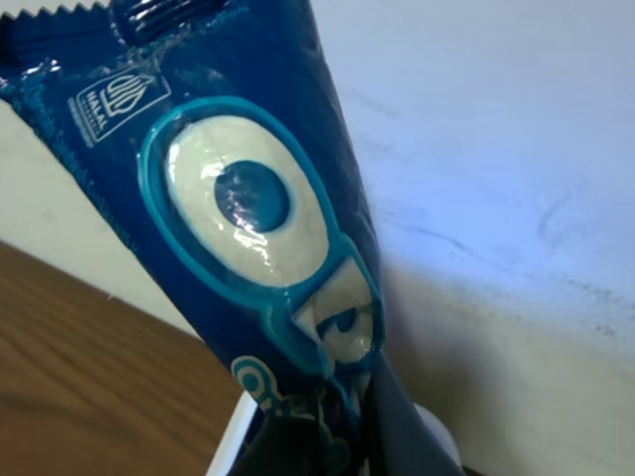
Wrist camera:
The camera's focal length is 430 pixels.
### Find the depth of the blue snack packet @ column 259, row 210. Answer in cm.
6.9

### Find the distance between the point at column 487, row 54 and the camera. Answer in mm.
116

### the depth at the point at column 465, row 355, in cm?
18.1

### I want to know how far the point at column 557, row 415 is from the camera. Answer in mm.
178

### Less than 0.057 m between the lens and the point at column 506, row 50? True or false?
False

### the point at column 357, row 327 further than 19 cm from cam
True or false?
False

